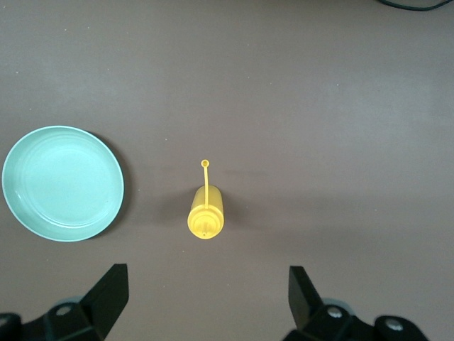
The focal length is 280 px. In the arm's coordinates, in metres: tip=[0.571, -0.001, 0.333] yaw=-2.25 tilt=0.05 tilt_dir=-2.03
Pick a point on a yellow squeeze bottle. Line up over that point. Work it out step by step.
Yellow squeeze bottle: at (206, 219)
Going straight down, the gripper lands at: (212, 192)
Error right in the image ≈ -0.008 m
Error up in the image ≈ -0.020 m
Image right, in the arm's axes = (cos(yaw), sin(yaw)) = (cos(-2.25), sin(-2.25)) = (-0.628, -0.778)
Image up, in the arm's axes = (-sin(yaw), cos(yaw)) = (0.778, -0.628)
Move = error right × image right + error up × image up = -0.008 × (-0.628, -0.778) + (-0.020) × (0.778, -0.628) = (-0.011, 0.019) m
Goal = tip + move = (0.571, -0.001) + (-0.011, 0.019) = (0.560, 0.018) m
Distance to move = √((-0.011)² + 0.019²) = 0.022 m
Lined up already (within 0.02 m)? 0.022 ≥ 0.02, so no
